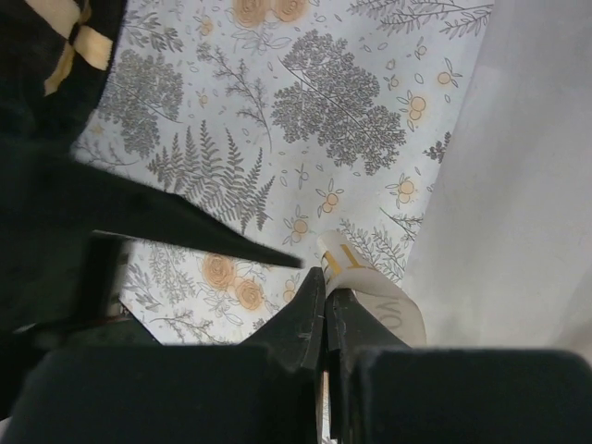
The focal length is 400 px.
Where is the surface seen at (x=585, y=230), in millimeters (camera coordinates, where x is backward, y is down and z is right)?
(-192, 4, 149)

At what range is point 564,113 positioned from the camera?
189 mm

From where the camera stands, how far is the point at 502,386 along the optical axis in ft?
0.098

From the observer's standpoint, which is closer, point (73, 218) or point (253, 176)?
point (73, 218)

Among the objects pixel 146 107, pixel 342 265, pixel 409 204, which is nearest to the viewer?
pixel 342 265

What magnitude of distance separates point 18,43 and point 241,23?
0.204 m

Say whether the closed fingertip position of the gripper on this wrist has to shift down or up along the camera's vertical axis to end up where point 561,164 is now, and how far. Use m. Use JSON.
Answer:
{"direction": "up", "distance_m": 0.050}

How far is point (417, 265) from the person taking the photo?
0.244m

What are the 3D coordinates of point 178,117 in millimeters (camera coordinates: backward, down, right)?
(-401, -101, -114)

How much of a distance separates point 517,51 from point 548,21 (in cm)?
1.8

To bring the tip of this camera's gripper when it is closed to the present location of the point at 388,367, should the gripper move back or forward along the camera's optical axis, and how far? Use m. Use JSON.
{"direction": "back", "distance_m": 0.117}

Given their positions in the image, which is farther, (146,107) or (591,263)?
(146,107)

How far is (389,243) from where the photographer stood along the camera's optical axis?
11.60 inches

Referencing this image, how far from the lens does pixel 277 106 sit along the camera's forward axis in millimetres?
341

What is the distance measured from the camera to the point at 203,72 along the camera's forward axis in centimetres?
38.2

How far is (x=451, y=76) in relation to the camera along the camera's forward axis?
26.7 cm

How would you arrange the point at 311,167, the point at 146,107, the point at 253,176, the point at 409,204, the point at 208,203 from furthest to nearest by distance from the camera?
1. the point at 146,107
2. the point at 208,203
3. the point at 253,176
4. the point at 311,167
5. the point at 409,204

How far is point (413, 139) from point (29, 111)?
38.3 cm

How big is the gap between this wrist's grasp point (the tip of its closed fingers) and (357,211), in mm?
165

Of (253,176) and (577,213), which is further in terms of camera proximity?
(253,176)

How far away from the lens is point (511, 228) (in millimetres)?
206

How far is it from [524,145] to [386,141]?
0.110 metres

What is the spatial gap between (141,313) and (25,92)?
24.6cm

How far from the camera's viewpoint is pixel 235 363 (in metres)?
0.033

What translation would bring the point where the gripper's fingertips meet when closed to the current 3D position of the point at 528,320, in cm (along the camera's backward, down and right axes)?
(-5.7, 3.3, 11.4)

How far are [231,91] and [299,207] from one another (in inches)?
4.94

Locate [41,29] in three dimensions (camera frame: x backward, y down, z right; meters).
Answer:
(-0.387, -0.178, -0.234)
